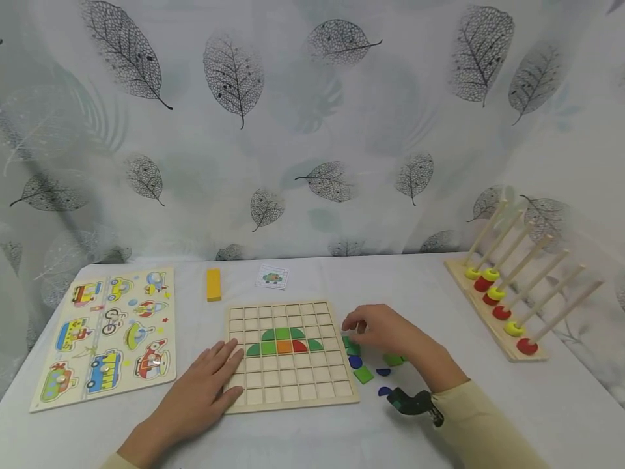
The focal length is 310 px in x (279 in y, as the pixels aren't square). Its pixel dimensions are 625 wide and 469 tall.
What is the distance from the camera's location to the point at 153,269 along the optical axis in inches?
27.32

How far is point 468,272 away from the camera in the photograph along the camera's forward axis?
757mm

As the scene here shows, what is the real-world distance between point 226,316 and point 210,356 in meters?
0.099

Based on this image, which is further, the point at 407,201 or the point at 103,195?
the point at 407,201

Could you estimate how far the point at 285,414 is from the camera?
0.483 metres

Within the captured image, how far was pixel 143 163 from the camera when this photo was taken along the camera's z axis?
0.579 metres

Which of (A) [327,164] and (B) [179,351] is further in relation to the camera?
(A) [327,164]

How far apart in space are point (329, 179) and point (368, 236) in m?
0.208

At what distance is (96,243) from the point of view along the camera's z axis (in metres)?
0.667

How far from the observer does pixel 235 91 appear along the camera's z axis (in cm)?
51.2

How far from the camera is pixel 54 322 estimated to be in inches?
22.08

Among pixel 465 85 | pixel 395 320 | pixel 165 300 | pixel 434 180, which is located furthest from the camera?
pixel 434 180

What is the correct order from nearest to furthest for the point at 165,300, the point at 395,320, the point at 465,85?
the point at 395,320 → the point at 465,85 → the point at 165,300

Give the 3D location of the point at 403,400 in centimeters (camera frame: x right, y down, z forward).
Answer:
(13.0, 26.6, 46.6)

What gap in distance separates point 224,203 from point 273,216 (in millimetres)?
112

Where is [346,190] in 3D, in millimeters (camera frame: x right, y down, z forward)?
(72, -106, 676)

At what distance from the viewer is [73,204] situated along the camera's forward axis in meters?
0.596

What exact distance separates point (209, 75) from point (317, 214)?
37.3 centimetres

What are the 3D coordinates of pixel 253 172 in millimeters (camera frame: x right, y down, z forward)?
(-122, -140, 619)

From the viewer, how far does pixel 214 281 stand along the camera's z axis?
0.677m

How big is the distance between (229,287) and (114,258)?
0.308m

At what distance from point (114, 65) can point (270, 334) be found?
584 millimetres

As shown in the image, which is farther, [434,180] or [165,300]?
[434,180]
